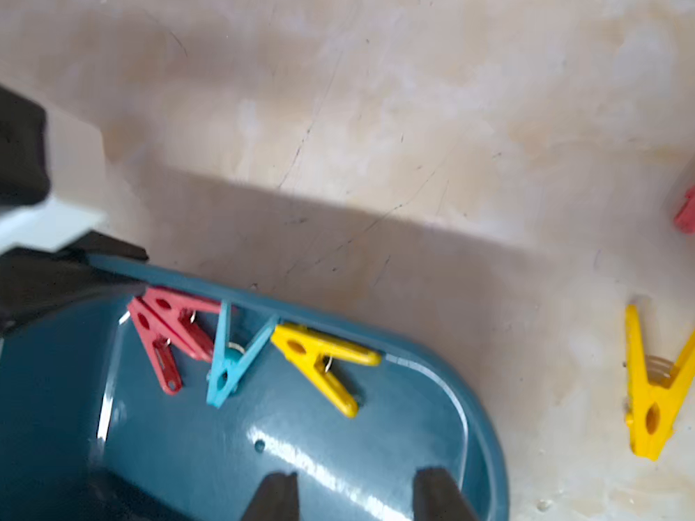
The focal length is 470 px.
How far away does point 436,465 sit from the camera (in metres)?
0.225

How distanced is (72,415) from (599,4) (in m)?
0.350

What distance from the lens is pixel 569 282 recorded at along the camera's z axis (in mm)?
213

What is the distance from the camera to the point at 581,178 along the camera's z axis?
213mm

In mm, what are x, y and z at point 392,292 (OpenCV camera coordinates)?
(23, 15, 241)

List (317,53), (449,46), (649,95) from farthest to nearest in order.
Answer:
(317,53) > (449,46) > (649,95)

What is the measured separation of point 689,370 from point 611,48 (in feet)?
0.441

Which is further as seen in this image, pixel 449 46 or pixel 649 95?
pixel 449 46

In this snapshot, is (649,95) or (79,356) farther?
(79,356)

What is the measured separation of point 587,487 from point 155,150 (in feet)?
0.962

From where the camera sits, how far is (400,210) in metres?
0.242

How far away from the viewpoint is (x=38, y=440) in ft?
0.875

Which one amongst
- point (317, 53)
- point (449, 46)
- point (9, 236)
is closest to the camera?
point (9, 236)

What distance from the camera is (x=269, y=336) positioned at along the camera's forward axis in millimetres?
251

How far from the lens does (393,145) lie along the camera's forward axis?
9.65 inches

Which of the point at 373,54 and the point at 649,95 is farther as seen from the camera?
the point at 373,54

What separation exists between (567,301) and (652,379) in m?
0.044

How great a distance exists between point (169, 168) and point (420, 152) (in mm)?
161

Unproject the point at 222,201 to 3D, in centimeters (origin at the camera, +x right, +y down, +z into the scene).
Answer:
(-7.5, -3.3, 28.0)

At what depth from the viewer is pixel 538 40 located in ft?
0.733

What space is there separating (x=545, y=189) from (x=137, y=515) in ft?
0.932

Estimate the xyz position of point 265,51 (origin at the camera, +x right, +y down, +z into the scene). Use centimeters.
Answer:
(-4.9, -11.7, 27.7)

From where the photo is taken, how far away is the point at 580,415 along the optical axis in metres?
0.208
